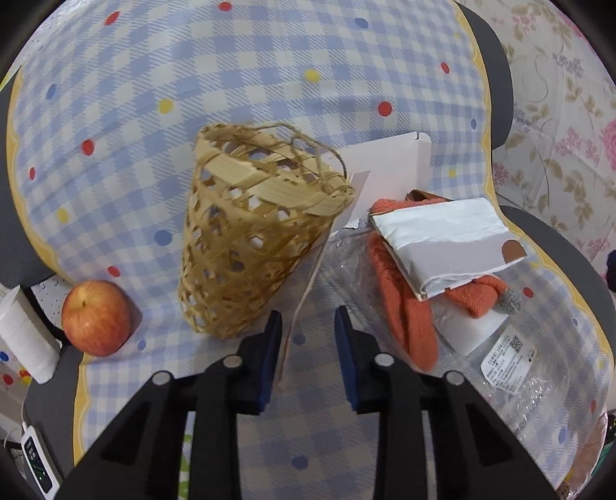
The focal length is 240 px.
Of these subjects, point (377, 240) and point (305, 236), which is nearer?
point (305, 236)

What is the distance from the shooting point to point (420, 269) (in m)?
0.12

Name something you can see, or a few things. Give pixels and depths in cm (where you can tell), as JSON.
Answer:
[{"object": "red apple", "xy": [96, 317]}, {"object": "woven bamboo basket", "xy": [246, 238], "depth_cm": 9.8}, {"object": "blue checked cloth", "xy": [231, 77], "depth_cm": 12.0}, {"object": "label", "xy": [508, 357]}, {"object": "white roll", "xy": [23, 338]}, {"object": "white paper packet", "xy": [442, 238], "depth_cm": 13.7}]

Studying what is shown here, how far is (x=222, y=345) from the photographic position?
170 mm

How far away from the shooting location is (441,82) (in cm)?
18.2

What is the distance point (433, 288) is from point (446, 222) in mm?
63

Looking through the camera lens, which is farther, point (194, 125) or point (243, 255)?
point (194, 125)

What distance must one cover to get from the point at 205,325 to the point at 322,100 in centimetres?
19.3

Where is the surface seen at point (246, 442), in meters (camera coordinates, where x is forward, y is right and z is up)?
(0.111, -0.038, -0.114)

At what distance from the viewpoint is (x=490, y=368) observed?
4.79 inches

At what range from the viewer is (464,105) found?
201mm

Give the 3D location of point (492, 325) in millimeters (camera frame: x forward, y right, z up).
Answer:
(121, 127, -45)

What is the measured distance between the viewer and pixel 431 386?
0.221ft

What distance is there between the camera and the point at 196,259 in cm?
11.5

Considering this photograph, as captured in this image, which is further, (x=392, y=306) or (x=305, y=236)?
(x=392, y=306)

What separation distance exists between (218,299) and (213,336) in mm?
67

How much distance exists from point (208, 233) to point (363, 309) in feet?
0.42

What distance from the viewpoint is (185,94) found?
0.367 feet
